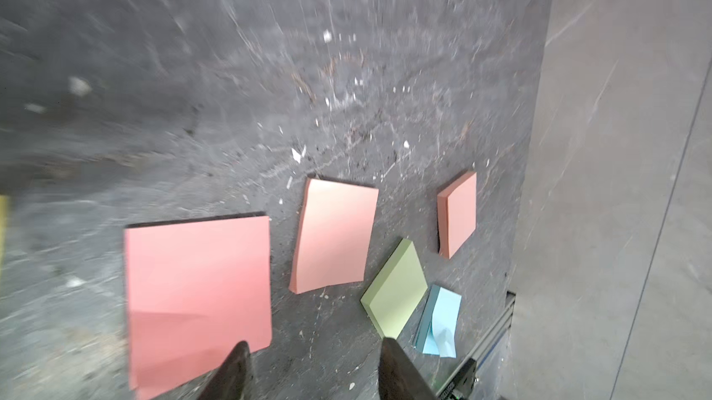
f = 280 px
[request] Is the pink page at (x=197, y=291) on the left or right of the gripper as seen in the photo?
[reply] That's left.
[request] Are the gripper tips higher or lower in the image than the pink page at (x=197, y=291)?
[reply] The gripper tips are lower in the image.
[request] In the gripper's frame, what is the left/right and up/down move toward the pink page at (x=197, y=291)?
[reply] It's 64 millimeters left and 22 millimeters down in the gripper's frame.
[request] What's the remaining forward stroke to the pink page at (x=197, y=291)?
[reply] 53 millimeters.
